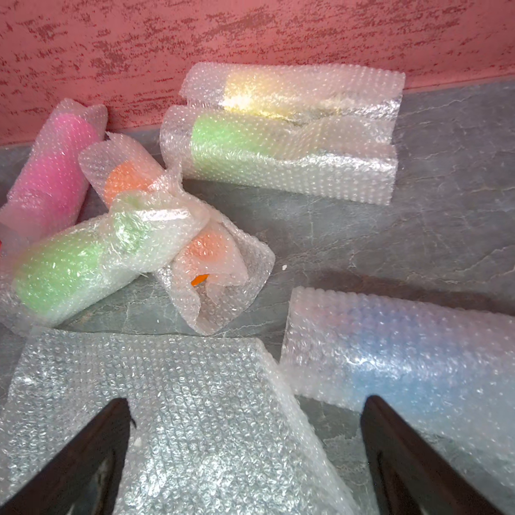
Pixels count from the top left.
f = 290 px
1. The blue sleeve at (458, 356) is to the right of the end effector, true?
yes
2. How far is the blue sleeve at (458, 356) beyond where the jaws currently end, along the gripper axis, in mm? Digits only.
92
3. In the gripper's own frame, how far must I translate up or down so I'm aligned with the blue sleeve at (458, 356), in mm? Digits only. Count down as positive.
67
